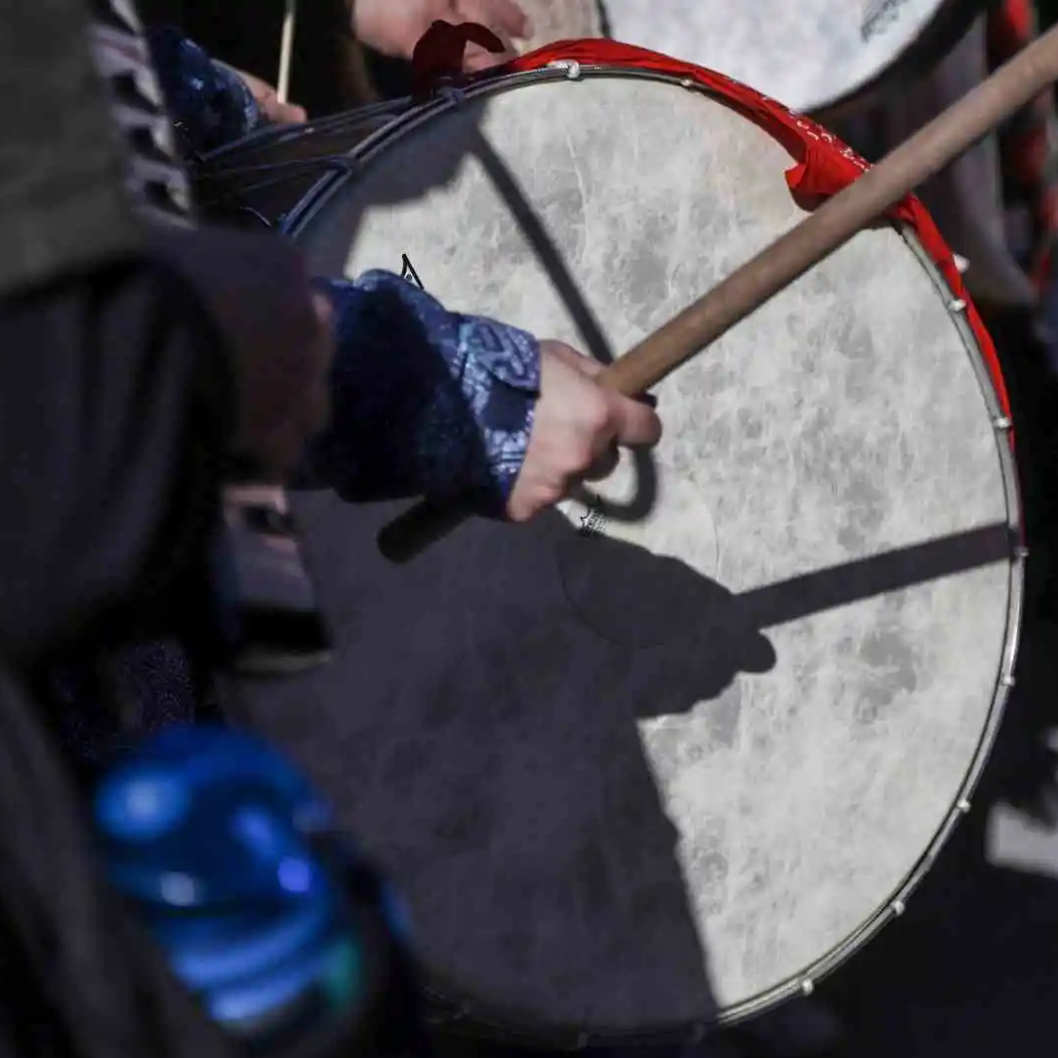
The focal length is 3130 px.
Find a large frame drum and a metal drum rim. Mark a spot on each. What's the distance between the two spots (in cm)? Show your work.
Large frame drum: at (664, 604), depth: about 169.5 cm
Metal drum rim: at (1009, 650), depth: about 178.5 cm
Gap across the image: about 19.8 cm
Depth gap = 178.5 - 169.5 = 9.0 cm
Straight-line distance = sqrt(gap across the image^2 + depth gap^2) = sqrt(19.8^2 + 9.0^2) = 21.7 cm
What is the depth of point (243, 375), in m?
1.27
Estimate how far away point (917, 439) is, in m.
1.76
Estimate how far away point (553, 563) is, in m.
1.66
